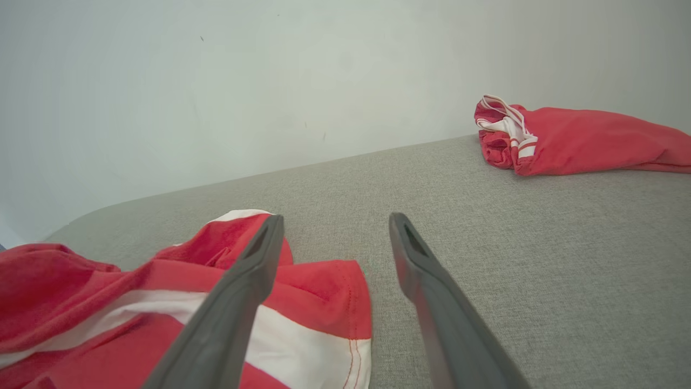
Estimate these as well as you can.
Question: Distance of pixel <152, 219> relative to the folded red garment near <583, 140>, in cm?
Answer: approx. 51cm

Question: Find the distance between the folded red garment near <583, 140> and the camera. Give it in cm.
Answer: approx. 26cm

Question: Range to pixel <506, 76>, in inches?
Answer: approx. 20in

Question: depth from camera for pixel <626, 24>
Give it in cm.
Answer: approx. 45cm

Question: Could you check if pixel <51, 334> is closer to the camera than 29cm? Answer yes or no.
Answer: yes

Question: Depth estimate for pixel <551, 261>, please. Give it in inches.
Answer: approx. 7in

